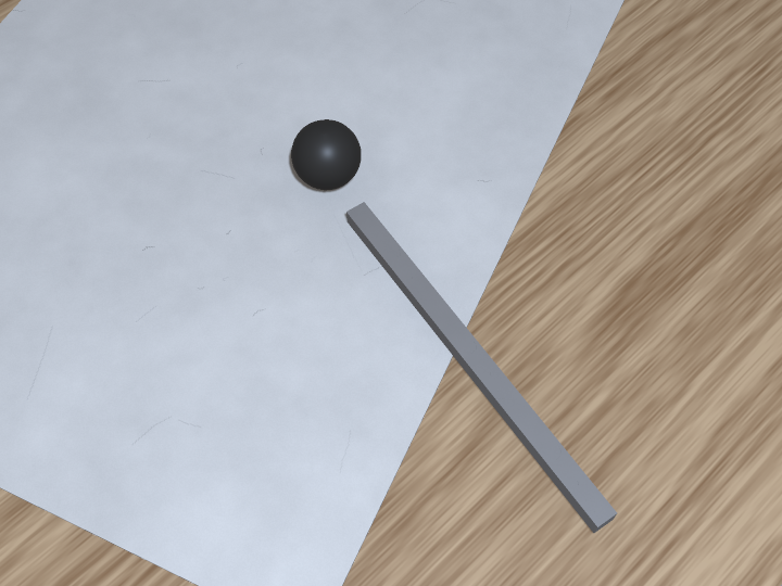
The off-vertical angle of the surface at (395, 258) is 90 deg.
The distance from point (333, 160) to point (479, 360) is 14.7 cm.
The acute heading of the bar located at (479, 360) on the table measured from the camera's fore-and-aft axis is 34 deg.
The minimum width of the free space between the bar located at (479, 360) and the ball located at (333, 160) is 1.6 cm.
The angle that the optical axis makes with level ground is 60 deg.
